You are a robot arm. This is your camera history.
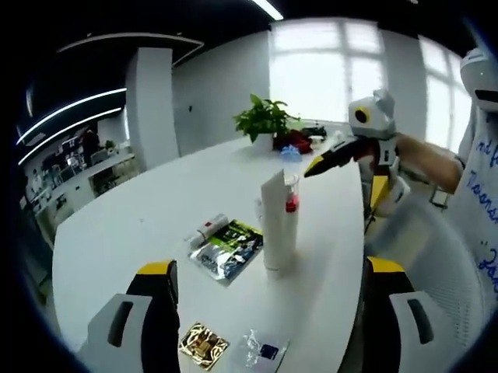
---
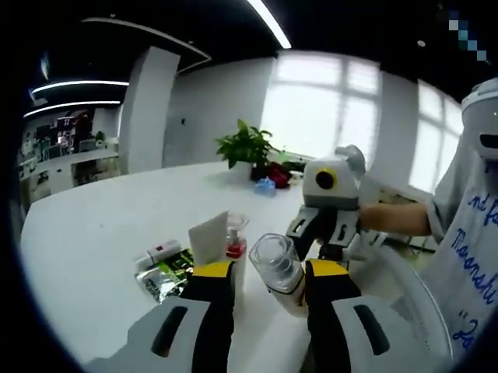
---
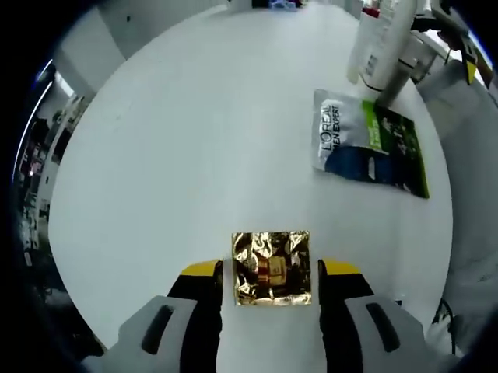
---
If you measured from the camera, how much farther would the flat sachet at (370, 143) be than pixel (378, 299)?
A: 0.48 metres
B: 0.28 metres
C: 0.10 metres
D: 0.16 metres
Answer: C
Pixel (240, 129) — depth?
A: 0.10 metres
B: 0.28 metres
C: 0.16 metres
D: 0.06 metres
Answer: C
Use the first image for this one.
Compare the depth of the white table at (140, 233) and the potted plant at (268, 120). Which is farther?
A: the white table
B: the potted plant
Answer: B
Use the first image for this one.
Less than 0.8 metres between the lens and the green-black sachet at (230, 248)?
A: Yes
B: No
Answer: A
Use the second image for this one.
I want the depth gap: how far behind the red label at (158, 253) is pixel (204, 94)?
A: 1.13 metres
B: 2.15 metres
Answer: B
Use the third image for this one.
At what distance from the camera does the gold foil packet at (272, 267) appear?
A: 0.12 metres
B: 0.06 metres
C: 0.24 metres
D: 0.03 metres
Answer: A
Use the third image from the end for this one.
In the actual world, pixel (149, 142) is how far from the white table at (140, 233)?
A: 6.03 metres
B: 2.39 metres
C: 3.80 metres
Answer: B
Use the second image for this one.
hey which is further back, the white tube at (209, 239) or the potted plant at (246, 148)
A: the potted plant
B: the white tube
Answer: A
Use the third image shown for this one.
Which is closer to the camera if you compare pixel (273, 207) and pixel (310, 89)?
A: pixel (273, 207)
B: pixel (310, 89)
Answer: A
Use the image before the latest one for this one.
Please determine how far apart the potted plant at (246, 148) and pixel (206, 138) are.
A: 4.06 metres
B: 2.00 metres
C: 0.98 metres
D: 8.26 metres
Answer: B
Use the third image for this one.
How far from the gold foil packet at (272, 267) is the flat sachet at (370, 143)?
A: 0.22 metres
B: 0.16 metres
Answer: B
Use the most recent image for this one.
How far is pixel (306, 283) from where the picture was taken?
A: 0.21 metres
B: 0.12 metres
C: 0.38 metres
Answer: B
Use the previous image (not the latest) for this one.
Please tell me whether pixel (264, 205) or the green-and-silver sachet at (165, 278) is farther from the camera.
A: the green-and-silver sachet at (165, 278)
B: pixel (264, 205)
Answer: B
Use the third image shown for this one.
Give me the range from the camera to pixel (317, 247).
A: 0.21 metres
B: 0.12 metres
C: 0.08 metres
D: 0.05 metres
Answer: B
